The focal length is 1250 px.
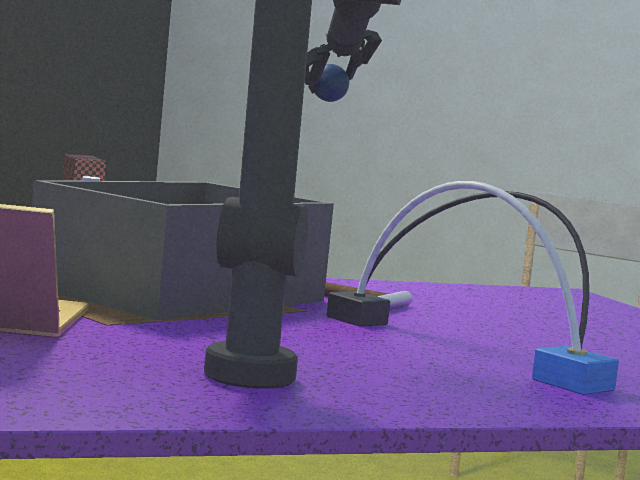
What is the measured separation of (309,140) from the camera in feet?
19.231

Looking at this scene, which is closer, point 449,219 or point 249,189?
point 249,189

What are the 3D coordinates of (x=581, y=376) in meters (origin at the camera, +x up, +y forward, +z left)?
(-0.178, 1.631, -0.341)

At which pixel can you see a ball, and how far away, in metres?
(332, 83), 1.848 metres

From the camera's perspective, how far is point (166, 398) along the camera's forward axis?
1.399 metres

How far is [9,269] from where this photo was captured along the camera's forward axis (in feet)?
5.198

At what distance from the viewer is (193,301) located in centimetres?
188.9

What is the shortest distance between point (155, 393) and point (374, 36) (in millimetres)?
658

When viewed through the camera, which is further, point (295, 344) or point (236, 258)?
point (295, 344)

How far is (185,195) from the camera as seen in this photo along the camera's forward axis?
2.257m

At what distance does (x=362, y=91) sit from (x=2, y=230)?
424.3cm

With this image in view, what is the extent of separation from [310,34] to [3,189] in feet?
5.157

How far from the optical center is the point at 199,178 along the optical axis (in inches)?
244.67

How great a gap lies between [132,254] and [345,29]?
1.533ft

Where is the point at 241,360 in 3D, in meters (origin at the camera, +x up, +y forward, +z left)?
(-0.143, 1.481, 0.093)

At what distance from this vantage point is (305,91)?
586.1cm

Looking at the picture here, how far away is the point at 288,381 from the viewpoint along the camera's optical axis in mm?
1509
